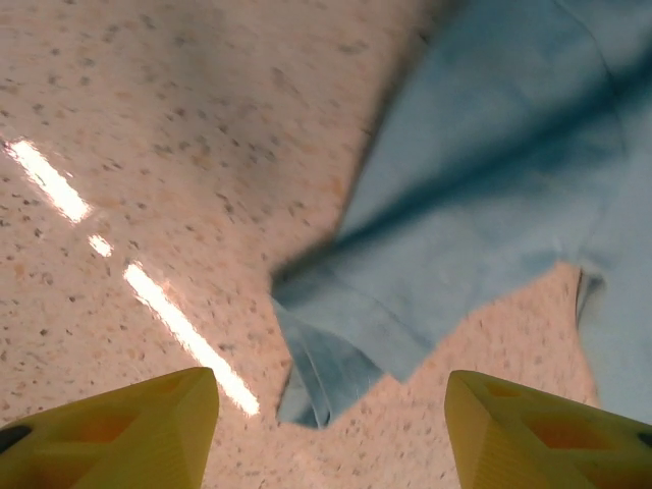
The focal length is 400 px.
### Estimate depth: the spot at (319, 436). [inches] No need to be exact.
8

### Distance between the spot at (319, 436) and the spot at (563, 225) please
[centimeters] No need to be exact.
14

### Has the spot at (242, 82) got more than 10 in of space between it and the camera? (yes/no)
no

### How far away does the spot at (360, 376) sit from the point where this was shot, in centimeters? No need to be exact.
17

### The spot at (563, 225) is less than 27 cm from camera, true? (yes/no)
yes

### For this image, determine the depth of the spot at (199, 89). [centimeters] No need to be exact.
12

